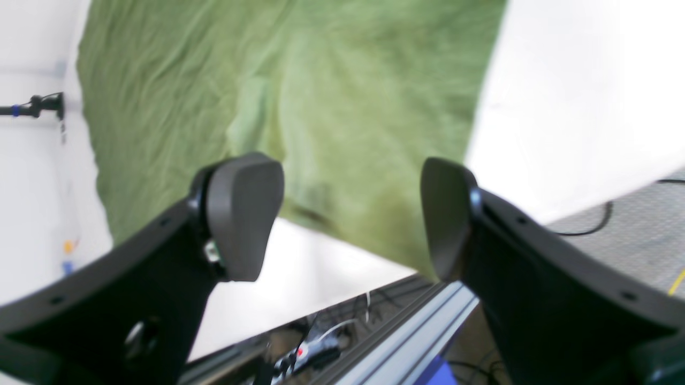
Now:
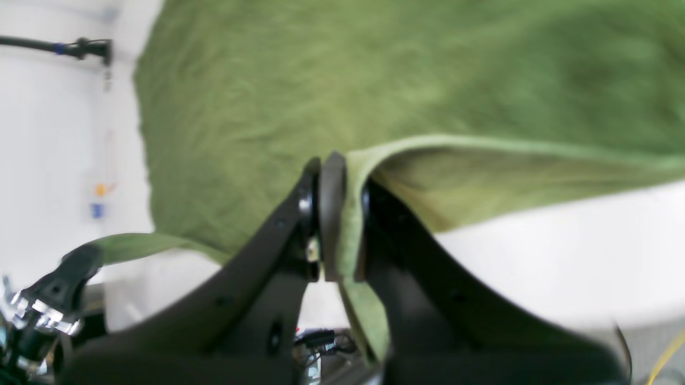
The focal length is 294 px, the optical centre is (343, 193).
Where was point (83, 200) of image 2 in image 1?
[54, 260]
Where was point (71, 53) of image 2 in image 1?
[28, 113]
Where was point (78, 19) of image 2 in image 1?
[27, 79]
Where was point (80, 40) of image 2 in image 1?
[34, 99]
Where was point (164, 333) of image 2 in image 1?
on the gripper
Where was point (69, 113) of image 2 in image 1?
[29, 173]
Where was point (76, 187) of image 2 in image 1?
[45, 247]
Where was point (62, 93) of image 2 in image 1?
[19, 154]
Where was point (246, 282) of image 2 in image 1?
on the gripper
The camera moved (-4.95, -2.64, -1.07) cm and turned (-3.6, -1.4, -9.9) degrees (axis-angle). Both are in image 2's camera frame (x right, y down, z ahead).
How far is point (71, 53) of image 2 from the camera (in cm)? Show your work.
Same point in image 1: (28, 113)
Lens distortion: too large to triangulate
Depth by eye ≈ 74.4 cm
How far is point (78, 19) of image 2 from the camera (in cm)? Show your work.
Same point in image 1: (27, 79)
Lens distortion: too large to triangulate
Depth by eye ≈ 79.6 cm
